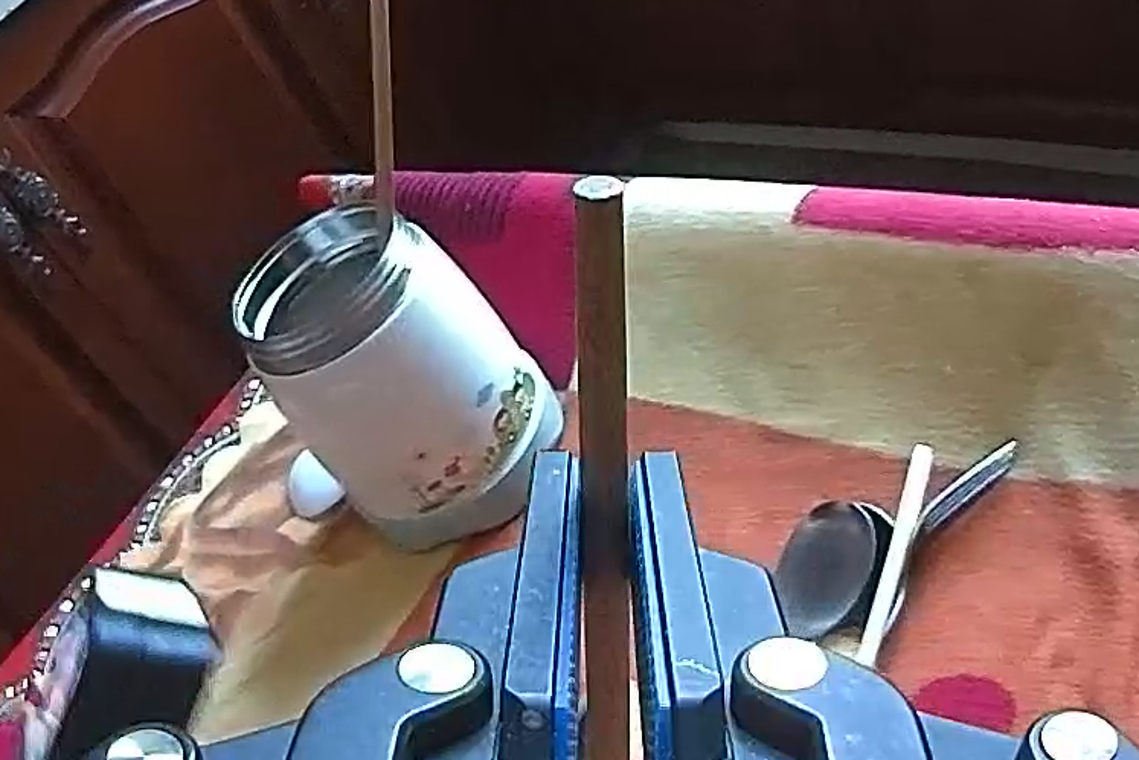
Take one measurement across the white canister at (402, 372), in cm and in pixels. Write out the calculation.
Real span ≈ 9.4 cm
Endpoints: (308, 445), (489, 306)
Span in the image = sqrt((489 - 308)^2 + (445 - 306)^2) = 228 px
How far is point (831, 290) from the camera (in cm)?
36.5
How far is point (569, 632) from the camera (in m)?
0.087
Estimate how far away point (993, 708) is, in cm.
24.8
